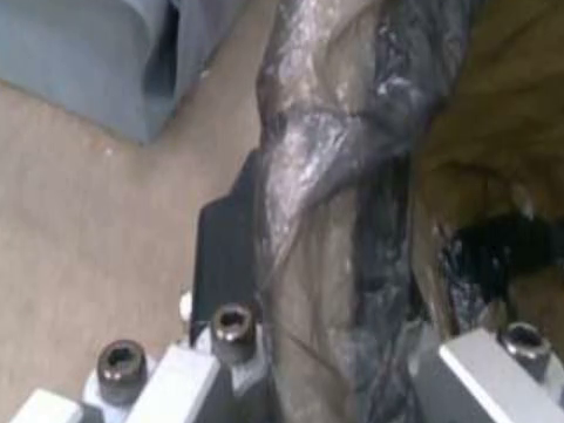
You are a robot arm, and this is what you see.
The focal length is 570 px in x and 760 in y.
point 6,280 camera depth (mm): 583
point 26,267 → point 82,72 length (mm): 183
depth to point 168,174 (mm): 674
